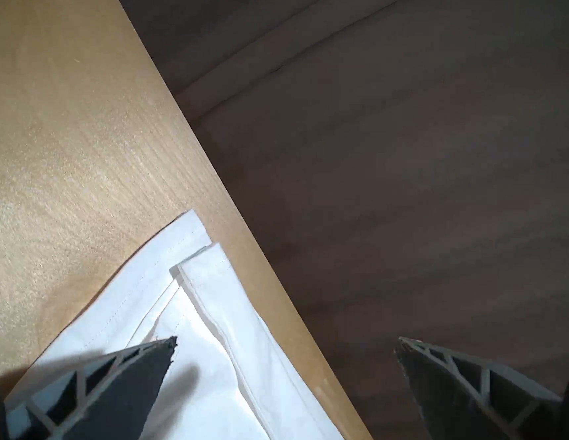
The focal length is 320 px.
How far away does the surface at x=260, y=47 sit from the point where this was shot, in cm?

73.3 cm.

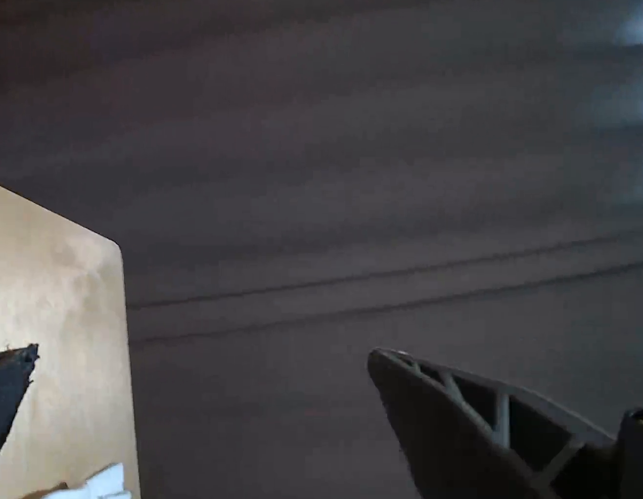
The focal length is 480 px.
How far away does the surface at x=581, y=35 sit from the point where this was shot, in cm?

123.4 cm.

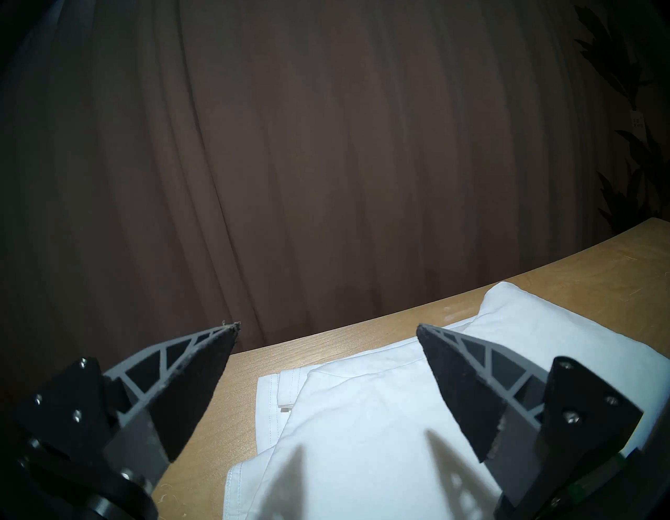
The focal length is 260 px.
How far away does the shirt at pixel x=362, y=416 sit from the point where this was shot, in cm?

20.4 cm.

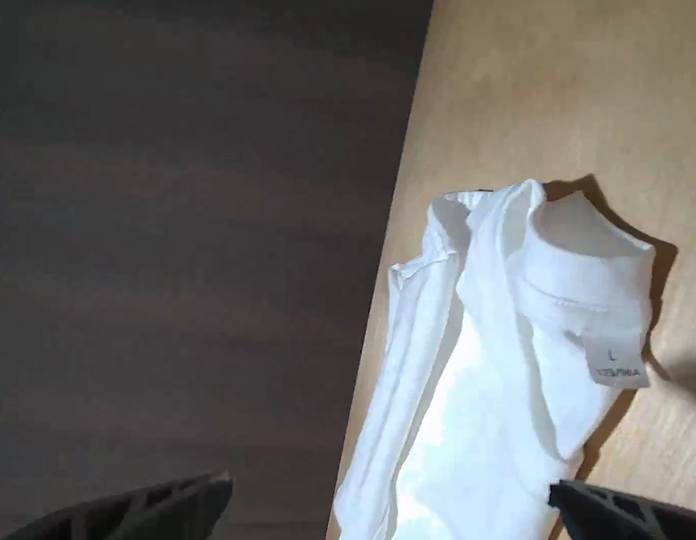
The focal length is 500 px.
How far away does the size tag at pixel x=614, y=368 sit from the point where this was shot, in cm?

15.9 cm.

